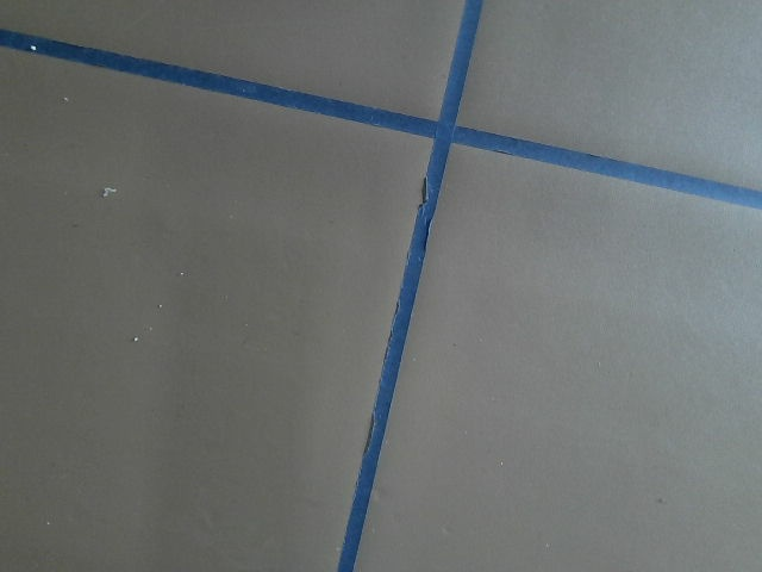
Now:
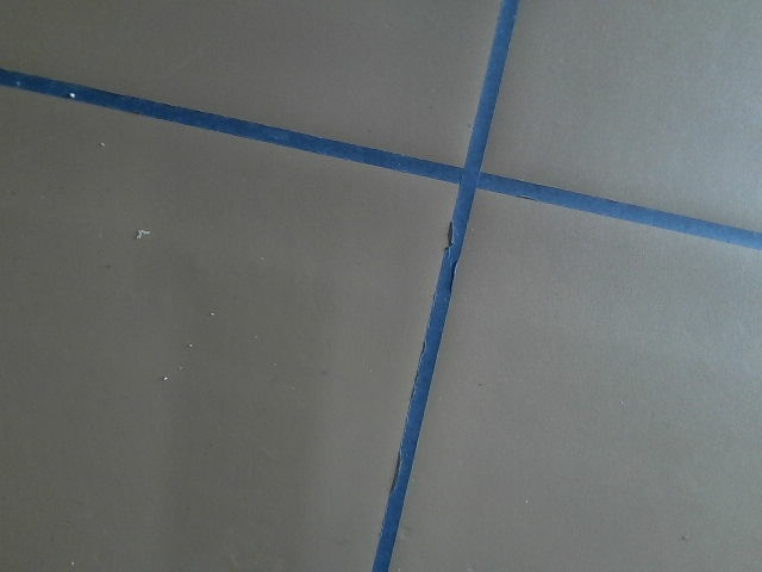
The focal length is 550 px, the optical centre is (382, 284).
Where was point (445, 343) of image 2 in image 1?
[419, 303]
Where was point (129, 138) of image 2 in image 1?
[92, 92]
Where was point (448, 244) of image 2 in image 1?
[422, 201]
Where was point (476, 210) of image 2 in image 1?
[451, 165]
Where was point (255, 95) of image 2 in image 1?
[221, 46]
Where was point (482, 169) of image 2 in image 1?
[457, 123]
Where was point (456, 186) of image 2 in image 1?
[430, 140]
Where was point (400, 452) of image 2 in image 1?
[374, 413]
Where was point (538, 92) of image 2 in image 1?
[516, 41]
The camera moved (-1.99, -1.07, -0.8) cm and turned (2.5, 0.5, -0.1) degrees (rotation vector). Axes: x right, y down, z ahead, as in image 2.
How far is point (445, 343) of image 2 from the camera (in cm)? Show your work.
Match in image 1: (419, 303)
Lens distortion: small
With the camera's turn undone = (419, 303) rotated by (-2.5, -0.5, 0.1) degrees = (414, 327)
Parallax in x = 414 - 445 = -31 px
Pixels from centre = 414 - 382 = 32 px
Depth = (focal length · move right - pixels from centre · move ahead) / parallax = (550 · (-1.99) - 32 · (-0.8)) / (-31) = (-1094.5 - (-25.6)) / (-31) = -1068.9 / (-31) = 34.5 cm
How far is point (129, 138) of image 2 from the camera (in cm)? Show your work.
Match in image 1: (92, 92)
Lens distortion: small
With the camera's turn undone = (92, 92) rotated by (-2.5, -0.5, 0.1) degrees = (90, 117)
Parallax in x = 90 - 129 = -39 px
Pixels from centre = 90 - 382 = -292 px
Depth = (focal length · move right - pixels from centre · move ahead) / parallax = (550 · (-1.99) - (-292) · (-0.8)) / (-39) = (-1094.5 - 233.6) / (-39) = -1328.1 / (-39) = 34.1 cm
